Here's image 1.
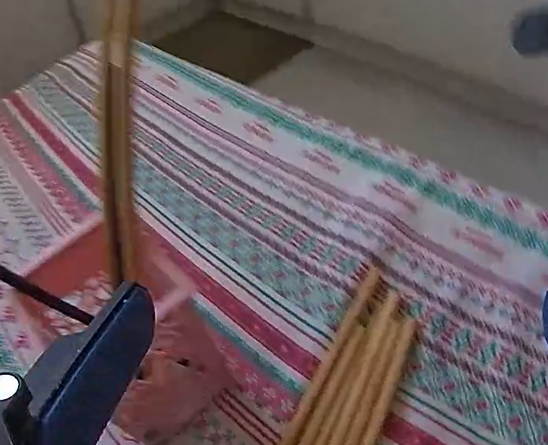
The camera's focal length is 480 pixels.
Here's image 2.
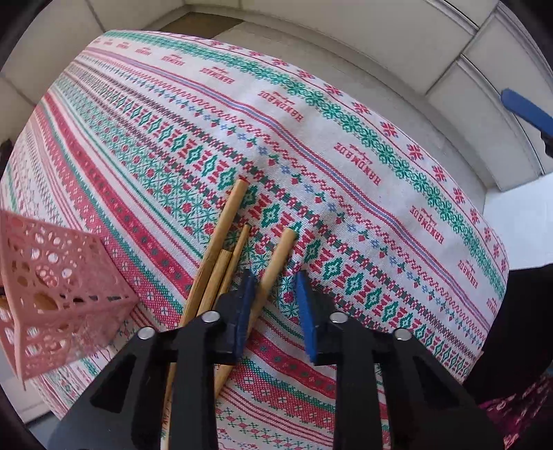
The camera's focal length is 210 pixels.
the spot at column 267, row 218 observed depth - 116 mm
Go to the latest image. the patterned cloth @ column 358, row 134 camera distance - 118 mm
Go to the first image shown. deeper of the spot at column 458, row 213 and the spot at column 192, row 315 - the spot at column 458, row 213
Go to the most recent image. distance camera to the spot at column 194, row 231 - 114 mm
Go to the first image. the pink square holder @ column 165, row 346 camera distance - 242 mm
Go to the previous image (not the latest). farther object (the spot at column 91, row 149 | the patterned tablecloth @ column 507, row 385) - the spot at column 91, row 149
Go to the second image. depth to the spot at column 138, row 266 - 112 mm
